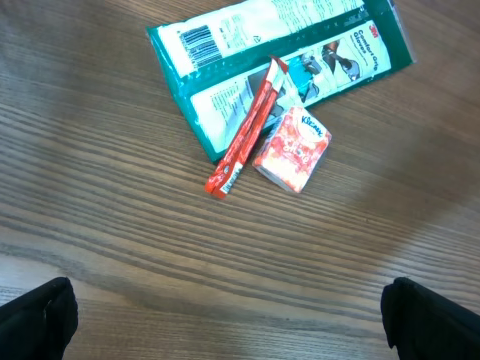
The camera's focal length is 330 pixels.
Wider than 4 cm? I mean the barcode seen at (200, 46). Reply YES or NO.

NO

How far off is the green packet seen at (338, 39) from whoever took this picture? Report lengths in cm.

35.9 cm

